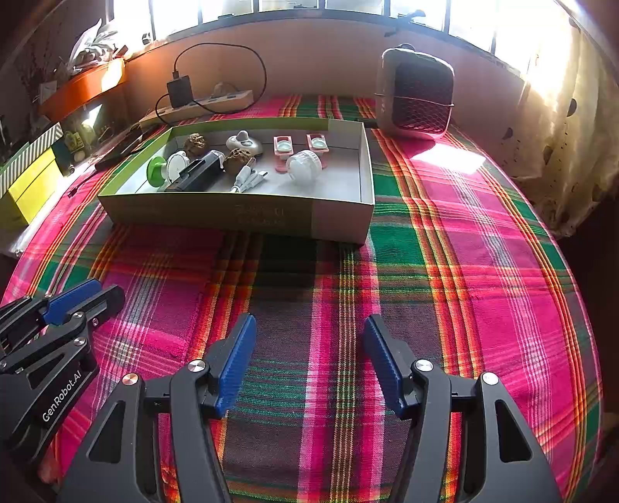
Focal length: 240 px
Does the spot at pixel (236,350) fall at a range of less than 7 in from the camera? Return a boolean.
True

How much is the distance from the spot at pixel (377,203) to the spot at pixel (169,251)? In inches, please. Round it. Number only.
7

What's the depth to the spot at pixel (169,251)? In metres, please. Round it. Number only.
0.16

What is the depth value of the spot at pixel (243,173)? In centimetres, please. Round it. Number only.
19

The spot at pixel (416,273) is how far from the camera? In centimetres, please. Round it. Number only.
15

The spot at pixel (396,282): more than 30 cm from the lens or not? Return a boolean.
False

